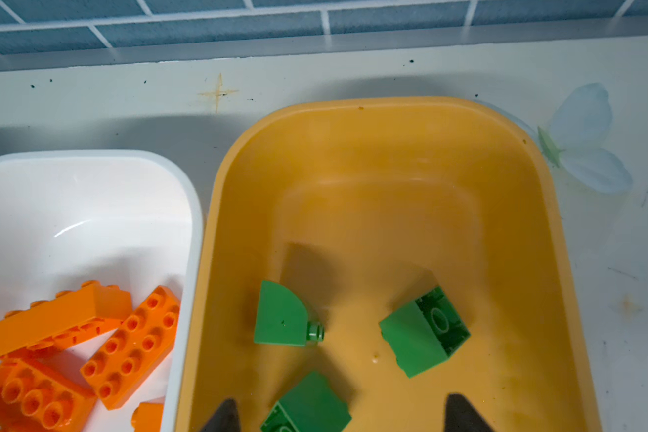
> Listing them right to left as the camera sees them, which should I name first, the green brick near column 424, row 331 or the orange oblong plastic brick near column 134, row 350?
The green brick.
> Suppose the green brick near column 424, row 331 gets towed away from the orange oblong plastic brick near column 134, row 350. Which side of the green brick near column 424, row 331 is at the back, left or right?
Left.
